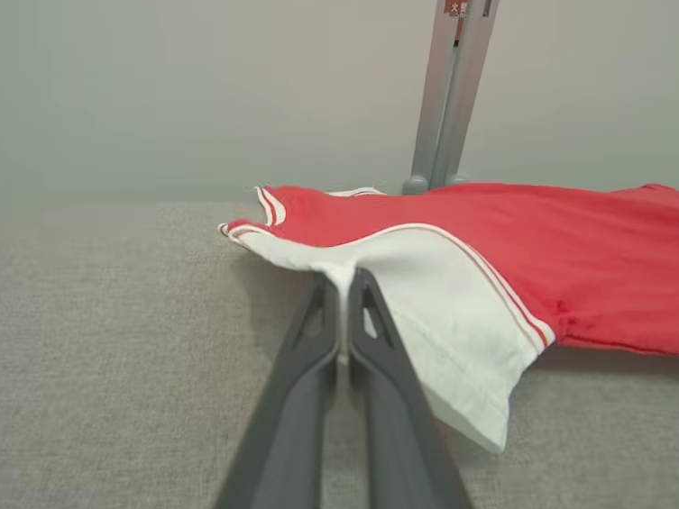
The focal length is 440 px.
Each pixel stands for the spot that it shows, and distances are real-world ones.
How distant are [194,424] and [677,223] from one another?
332mm

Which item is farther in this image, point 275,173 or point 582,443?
point 275,173

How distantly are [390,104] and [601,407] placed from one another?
0.50 metres

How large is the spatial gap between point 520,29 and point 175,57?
0.45 m

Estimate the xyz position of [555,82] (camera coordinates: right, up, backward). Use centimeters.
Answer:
(30.1, 24.1, -62.1)

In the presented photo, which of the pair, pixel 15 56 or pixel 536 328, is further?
pixel 15 56

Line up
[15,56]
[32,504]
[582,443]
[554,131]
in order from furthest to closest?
[554,131]
[15,56]
[582,443]
[32,504]

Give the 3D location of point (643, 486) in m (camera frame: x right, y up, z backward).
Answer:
(0.127, -0.097, -0.182)

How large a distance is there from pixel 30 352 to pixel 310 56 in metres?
0.48

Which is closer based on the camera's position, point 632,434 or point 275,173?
point 632,434

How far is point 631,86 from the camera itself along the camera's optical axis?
2.082 ft

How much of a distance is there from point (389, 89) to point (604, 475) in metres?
0.53

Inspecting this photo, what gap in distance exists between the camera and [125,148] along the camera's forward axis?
617mm

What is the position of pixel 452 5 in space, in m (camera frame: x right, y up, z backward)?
(0.140, 0.311, -0.551)

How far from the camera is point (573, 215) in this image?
0.31 m

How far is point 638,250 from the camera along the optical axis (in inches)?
11.31

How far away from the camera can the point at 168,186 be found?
2.158 ft

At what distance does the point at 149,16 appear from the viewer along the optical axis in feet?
1.71

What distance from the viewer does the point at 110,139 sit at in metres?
0.61

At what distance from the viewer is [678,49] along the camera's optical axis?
1.990ft

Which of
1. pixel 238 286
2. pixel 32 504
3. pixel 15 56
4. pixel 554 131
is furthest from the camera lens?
pixel 554 131

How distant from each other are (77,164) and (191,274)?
0.47 meters

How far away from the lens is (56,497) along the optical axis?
166mm
